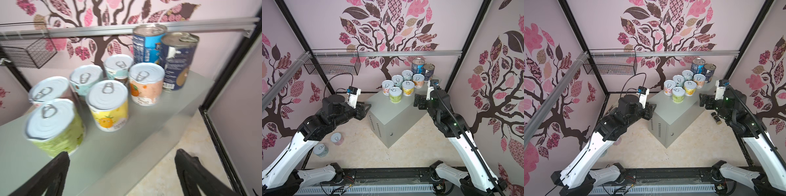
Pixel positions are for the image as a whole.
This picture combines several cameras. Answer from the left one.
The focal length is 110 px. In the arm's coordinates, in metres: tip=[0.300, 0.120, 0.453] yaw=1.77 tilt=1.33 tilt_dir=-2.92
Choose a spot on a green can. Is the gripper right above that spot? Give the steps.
Green can: at (54, 129)
Spot straight below the gripper: (126, 184)
Offset right in the image ≈ -0.098 m
Offset up in the image ≈ 0.050 m
Image right, in the arm's axes = (cos(yaw), sin(yaw)) = (cos(1.77), sin(1.77)) = (-0.198, 0.980)
Image up, in the arm's axes = (-sin(yaw), cos(yaw)) = (-0.980, -0.198)
Move = offset right * image right + offset up * image up = -0.098 * (-0.198, 0.980) + 0.050 * (-0.980, -0.198) = (-0.030, -0.106) m
Goal = tip + move = (0.300, 0.120) + (-0.030, -0.106) = (0.270, 0.014) m
Length of the move = sqrt((-0.030)^2 + (-0.106)^2) = 0.110 m
Lined up (within 0.02 m)? 0.110 >= 0.02, so no
